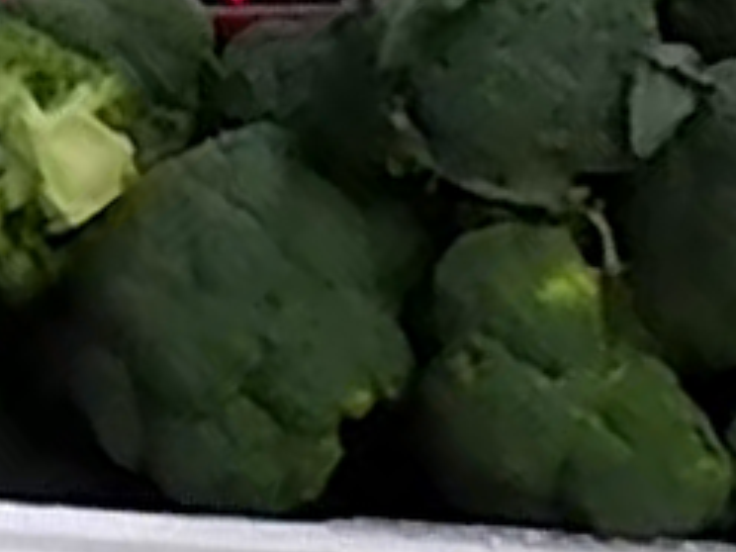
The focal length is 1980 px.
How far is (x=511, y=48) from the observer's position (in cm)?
66.7

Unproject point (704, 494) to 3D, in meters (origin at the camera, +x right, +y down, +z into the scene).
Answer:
(0.115, 0.075, 0.683)

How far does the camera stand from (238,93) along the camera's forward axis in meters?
0.813

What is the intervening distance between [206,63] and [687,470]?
269 mm

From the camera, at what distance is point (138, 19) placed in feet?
2.650

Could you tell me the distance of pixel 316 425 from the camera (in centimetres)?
70.5

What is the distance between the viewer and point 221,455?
2.308 feet

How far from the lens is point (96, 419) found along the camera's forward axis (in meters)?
0.728

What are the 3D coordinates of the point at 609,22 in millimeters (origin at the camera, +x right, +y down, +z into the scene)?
(82, -87, 675)

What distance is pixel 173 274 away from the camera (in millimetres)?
697

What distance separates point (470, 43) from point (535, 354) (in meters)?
0.109

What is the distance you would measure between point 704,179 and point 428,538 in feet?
0.508

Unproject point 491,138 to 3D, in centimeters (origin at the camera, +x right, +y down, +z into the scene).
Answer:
(4.3, -4.8, 68.5)

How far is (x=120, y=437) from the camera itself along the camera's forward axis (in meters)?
0.723

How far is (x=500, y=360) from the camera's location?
683mm
